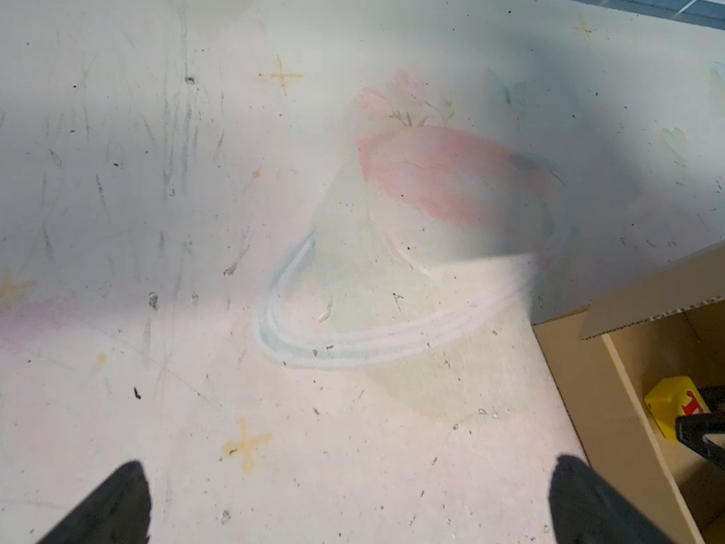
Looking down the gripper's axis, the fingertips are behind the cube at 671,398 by 15.2 cm.
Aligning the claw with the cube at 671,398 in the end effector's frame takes 22.5 cm to the right and 14.3 cm down.
